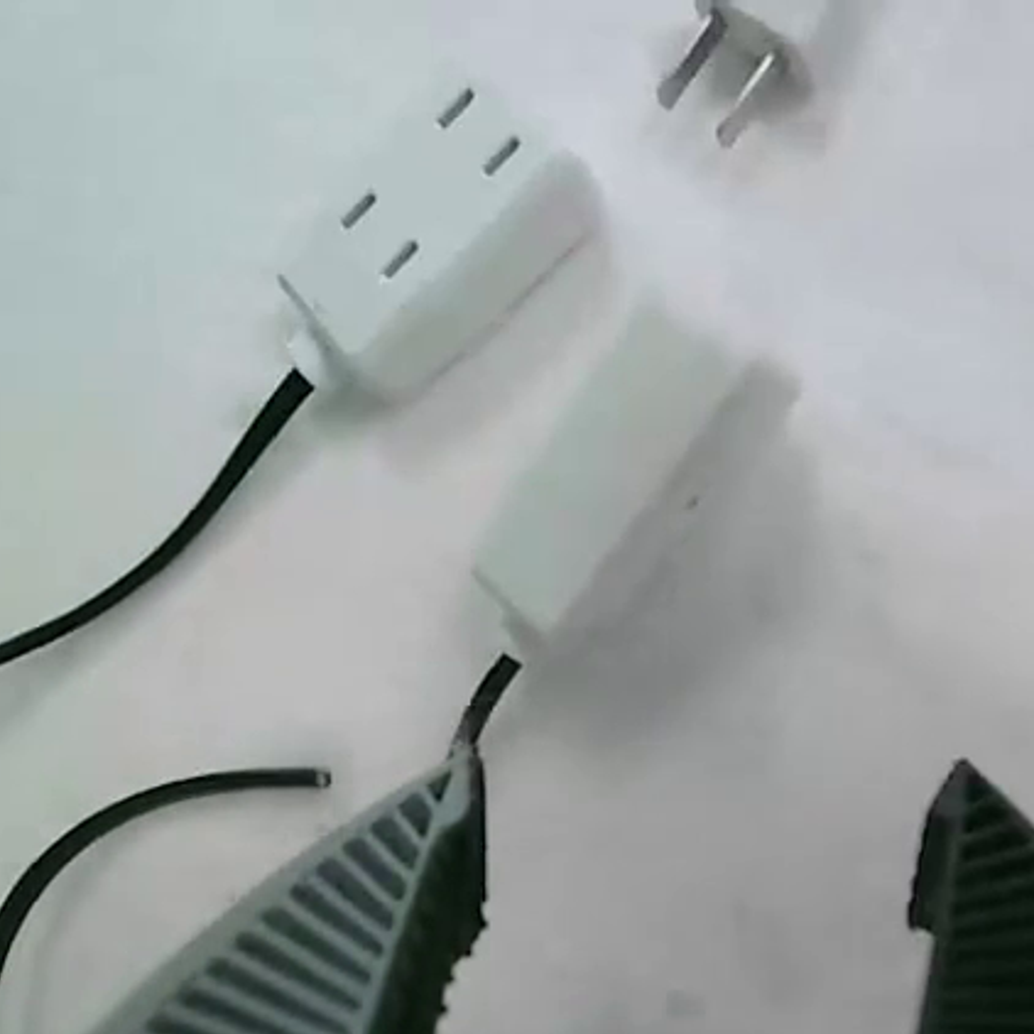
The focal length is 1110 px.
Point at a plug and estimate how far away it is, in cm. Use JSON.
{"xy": [464, 209], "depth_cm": 16.2}
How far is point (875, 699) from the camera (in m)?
0.148
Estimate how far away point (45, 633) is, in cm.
18.8
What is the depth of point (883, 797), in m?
0.147
